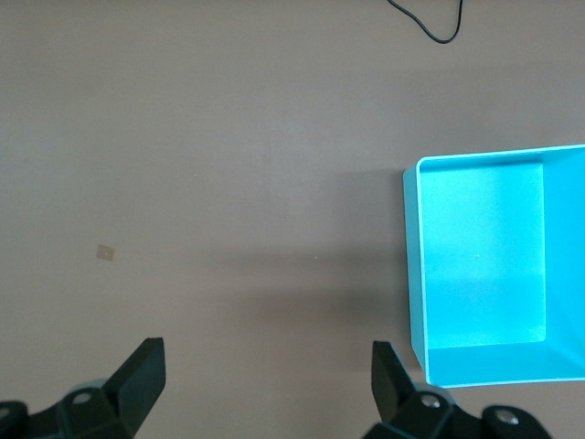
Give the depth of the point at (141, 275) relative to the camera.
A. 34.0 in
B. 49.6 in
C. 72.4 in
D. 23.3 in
D
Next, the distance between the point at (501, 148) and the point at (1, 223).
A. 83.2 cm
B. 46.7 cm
A
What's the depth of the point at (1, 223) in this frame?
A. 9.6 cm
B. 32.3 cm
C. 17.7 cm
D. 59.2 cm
D
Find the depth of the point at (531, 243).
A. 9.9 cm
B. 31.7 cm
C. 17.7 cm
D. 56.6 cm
D
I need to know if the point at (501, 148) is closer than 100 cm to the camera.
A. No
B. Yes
B
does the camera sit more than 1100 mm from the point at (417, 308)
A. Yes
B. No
B
